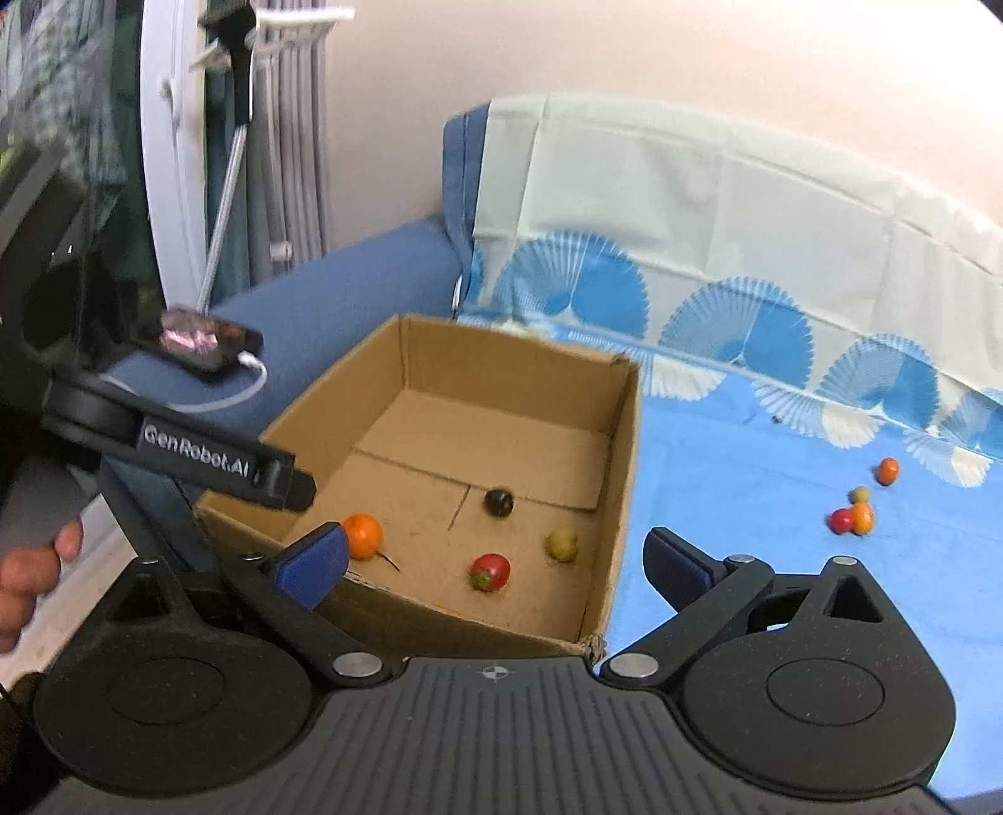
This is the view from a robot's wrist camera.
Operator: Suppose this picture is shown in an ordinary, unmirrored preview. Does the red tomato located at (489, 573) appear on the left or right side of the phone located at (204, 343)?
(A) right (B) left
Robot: (A)
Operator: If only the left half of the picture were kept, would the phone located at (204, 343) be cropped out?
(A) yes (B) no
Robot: (B)
